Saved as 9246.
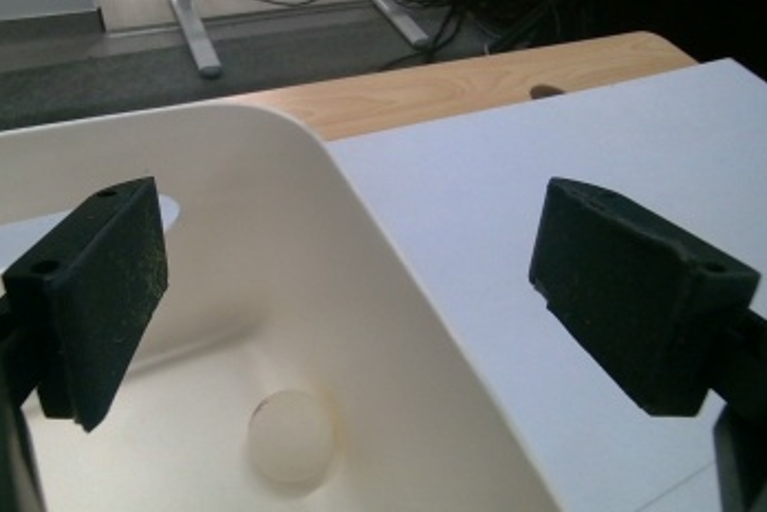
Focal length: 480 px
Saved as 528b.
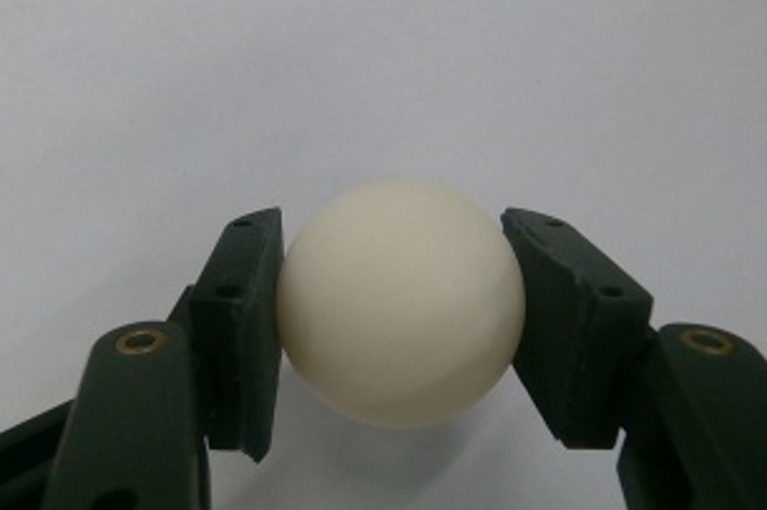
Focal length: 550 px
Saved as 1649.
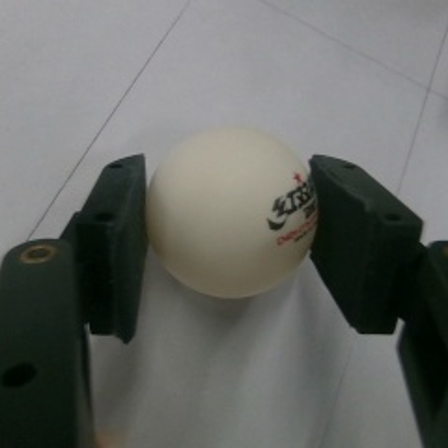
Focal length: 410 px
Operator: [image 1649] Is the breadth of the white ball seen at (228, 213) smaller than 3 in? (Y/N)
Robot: Y
